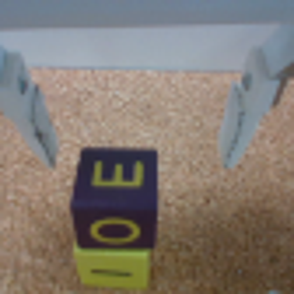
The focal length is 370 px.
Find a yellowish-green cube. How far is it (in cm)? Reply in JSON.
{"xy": [117, 267], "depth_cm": 17.7}
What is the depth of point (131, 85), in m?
0.318
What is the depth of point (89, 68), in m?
0.334
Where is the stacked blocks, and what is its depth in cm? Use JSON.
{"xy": [117, 218], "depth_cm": 15.1}
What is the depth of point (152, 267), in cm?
20.1
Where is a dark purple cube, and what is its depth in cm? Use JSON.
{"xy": [117, 194], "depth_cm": 15.0}
